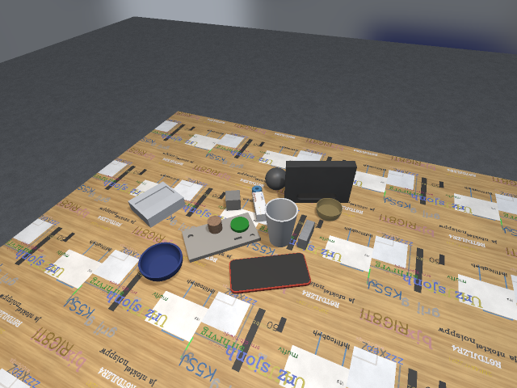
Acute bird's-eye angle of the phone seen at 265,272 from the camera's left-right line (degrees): 7
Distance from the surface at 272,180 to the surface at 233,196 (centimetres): 10.3
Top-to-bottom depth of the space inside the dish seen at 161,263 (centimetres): 2.4
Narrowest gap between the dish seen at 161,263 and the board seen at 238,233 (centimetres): 1.2
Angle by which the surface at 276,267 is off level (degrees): 0
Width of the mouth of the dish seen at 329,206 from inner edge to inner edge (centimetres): 5.6
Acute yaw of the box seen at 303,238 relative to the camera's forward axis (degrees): 26
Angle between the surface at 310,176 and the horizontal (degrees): 90
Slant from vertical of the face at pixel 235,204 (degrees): 0
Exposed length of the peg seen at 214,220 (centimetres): 2.6
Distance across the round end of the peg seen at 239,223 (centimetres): 4.1
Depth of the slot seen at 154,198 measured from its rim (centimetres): 0.4
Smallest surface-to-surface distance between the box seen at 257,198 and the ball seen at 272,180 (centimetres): 2.6
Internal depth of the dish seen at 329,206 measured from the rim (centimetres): 1.7
